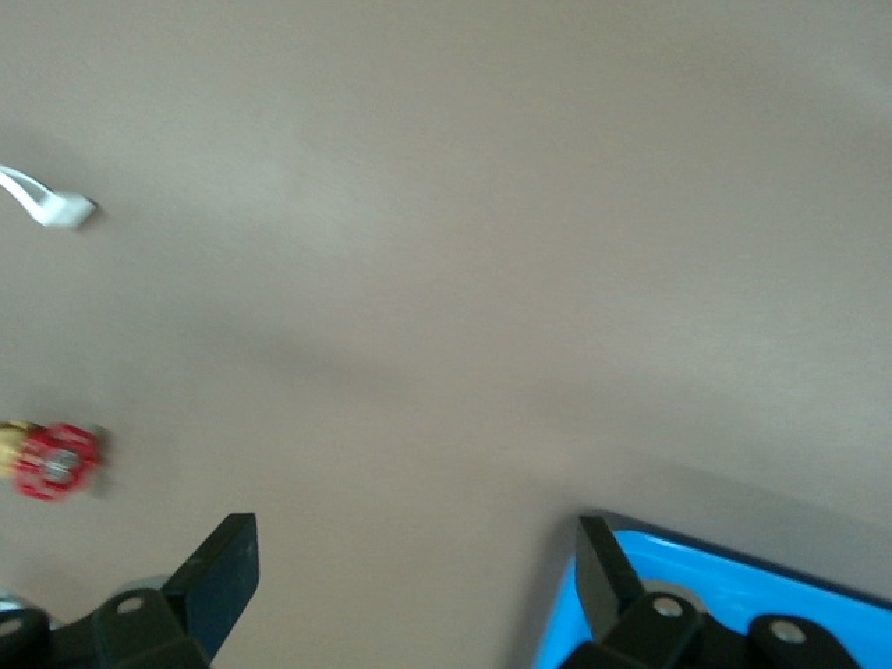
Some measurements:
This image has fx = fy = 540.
Distance from the fingertips to the white curved strip located at (53, 209): three hundred fifty-one millimetres.
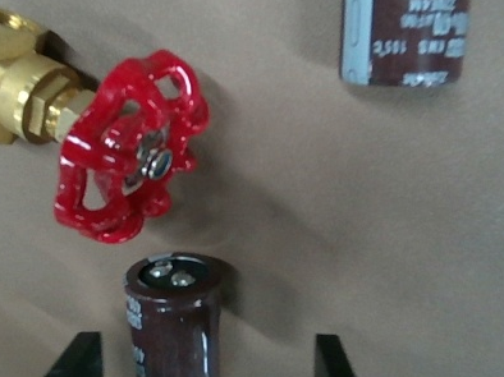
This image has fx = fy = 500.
Distance from the fingertips to the capacitor located at (173, 288): thirty-eight millimetres.
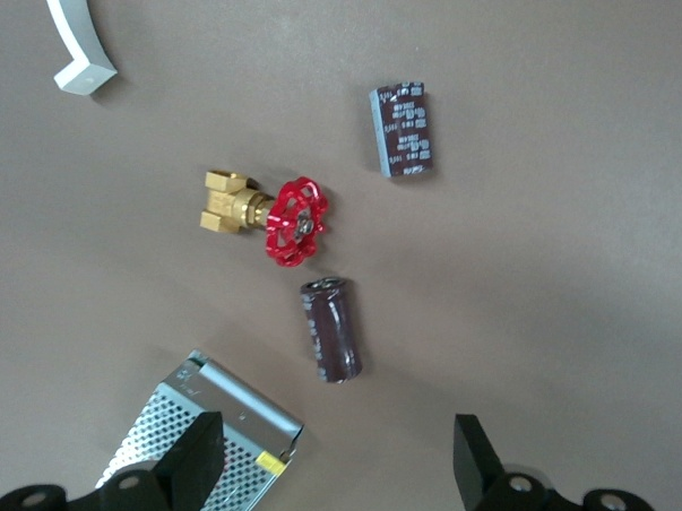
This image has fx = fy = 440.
Distance from the fingertips to the red-and-brass valve located at (290, 217): one hundred twenty-two millimetres.
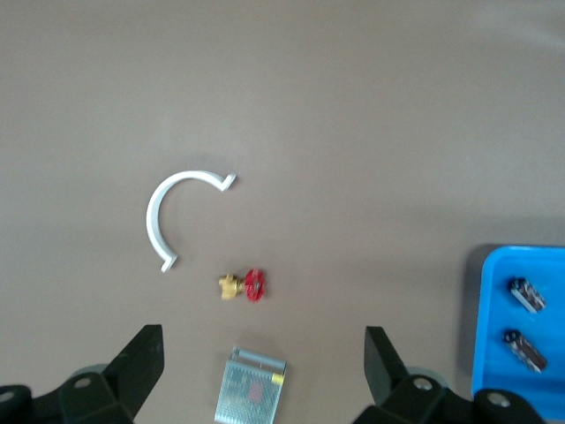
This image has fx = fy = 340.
Distance from the fingertips to the white curved strip located at (214, 180): four hundred fourteen millimetres.
